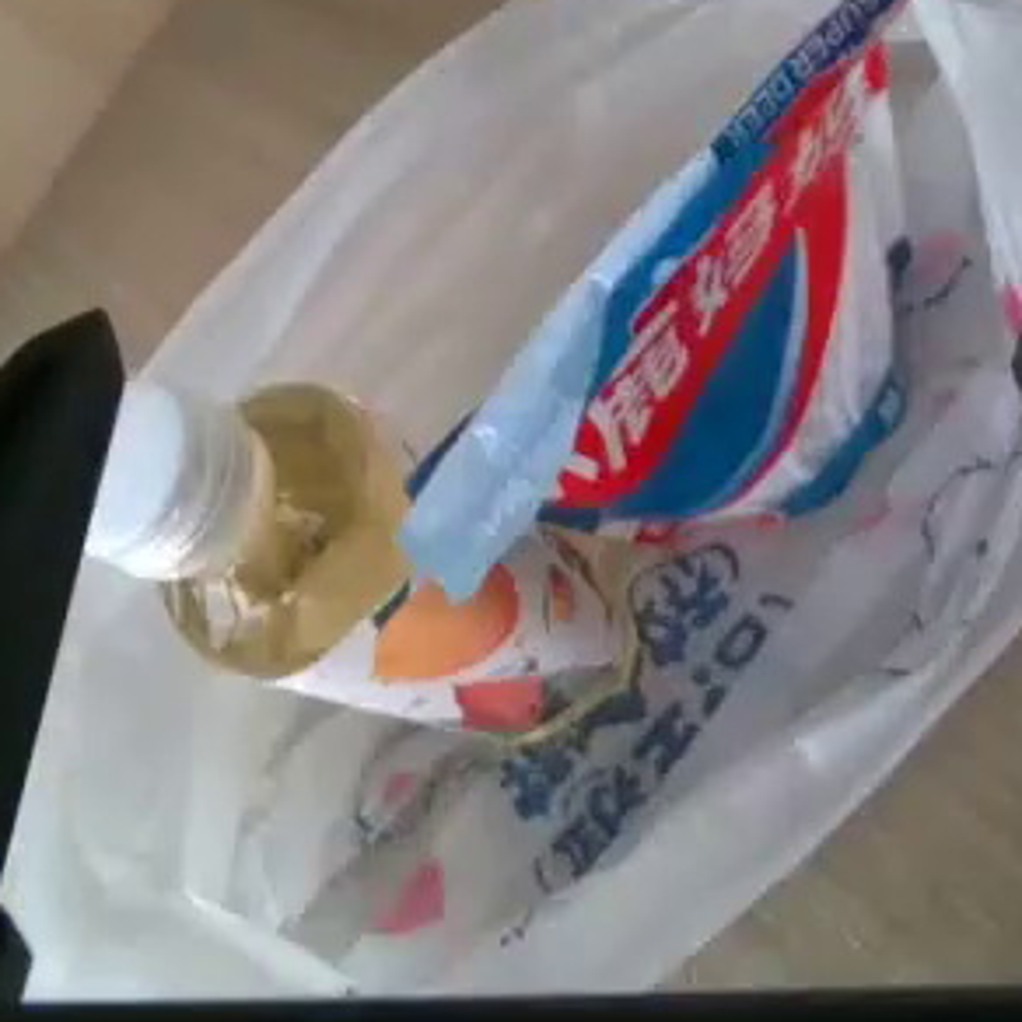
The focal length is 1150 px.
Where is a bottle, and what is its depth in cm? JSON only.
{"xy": [250, 502], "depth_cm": 23.8}
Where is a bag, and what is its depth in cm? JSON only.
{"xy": [274, 845], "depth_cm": 37.3}
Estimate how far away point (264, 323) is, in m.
0.304
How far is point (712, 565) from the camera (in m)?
0.349
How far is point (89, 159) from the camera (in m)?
0.641
